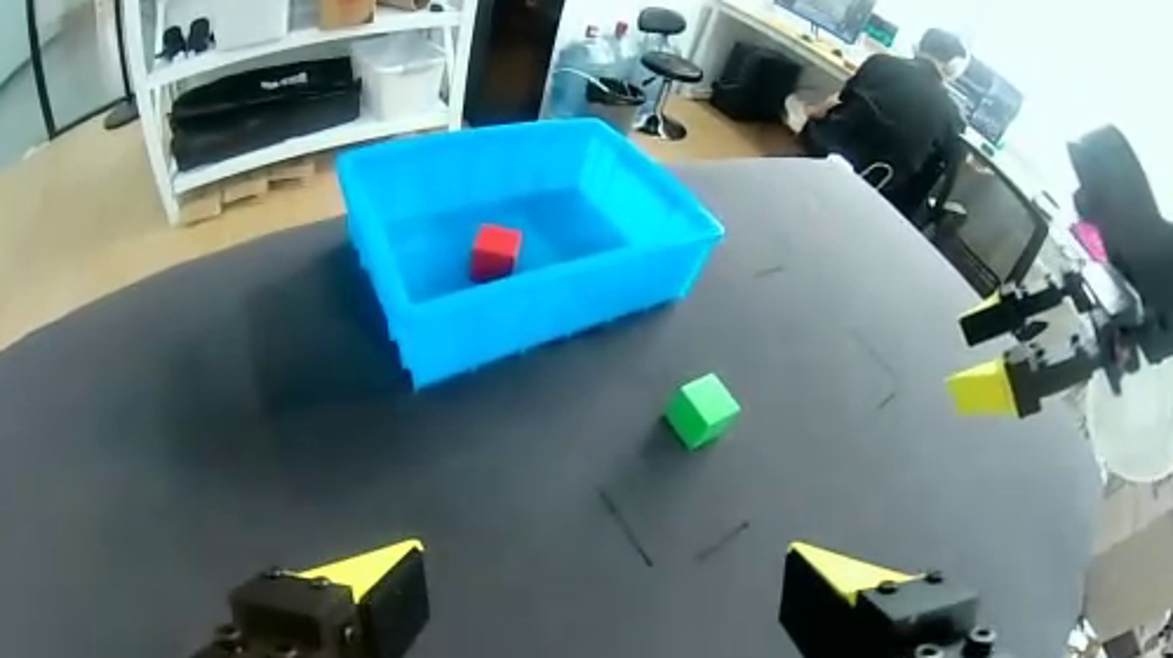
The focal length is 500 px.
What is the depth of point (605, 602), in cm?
23.1
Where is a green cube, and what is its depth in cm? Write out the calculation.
Location: (704, 410)
Endpoints: (674, 437), (726, 385)
Span in the image = sqrt((726 - 674)^2 + (437 - 385)^2) = 74 px
True span ≈ 4.5 cm
Distance = focal length * true span / span in the image = 500 * 4.5 / 74 = 30.4 cm
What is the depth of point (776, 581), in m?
0.258
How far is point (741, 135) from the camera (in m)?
2.469
